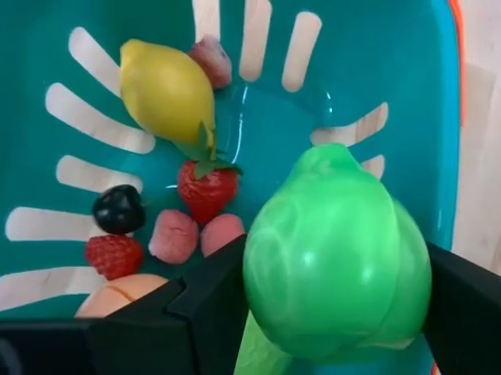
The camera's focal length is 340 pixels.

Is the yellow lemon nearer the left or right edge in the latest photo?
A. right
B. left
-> B. left
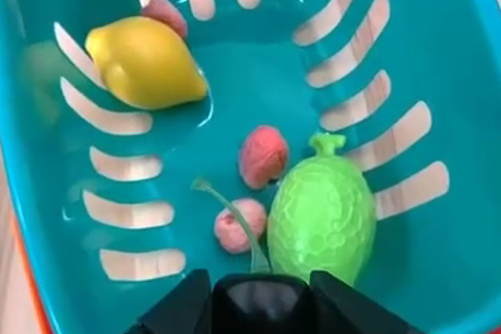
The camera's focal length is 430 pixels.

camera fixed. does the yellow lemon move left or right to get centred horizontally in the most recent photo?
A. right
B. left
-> A. right
